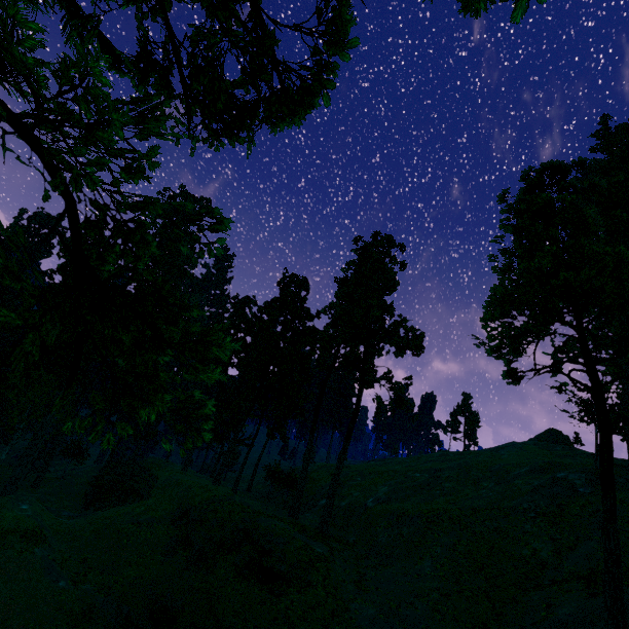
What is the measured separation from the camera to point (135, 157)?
150 inches

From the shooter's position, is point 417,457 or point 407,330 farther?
point 417,457

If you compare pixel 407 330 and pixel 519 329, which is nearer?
pixel 519 329

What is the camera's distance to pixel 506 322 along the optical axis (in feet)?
50.6

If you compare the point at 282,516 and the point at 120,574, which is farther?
the point at 282,516

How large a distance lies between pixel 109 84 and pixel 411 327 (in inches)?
1467

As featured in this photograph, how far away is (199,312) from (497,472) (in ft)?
159

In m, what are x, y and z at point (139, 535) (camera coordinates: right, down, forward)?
(-15.80, 19.93, 29.49)

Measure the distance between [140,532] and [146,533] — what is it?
55 centimetres

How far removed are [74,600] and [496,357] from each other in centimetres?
3222

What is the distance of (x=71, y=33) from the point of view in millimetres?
5035

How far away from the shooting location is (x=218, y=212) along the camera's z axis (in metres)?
5.15

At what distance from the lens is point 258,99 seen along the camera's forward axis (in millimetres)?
6226

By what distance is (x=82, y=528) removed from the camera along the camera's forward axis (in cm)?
3131

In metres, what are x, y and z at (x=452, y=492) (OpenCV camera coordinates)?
(15.94, 20.59, 38.40)

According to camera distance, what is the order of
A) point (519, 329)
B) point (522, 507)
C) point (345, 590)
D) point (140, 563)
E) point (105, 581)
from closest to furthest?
point (519, 329) < point (345, 590) < point (105, 581) < point (140, 563) < point (522, 507)

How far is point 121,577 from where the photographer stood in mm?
26154

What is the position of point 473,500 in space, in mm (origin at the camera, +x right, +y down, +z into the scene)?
(16777, 19624, 35222)

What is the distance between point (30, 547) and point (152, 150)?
116ft

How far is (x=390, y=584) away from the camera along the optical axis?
2400 centimetres

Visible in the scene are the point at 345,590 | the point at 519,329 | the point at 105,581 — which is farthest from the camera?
the point at 105,581

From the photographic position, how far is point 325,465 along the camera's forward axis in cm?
5978

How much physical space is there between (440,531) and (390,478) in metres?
18.8
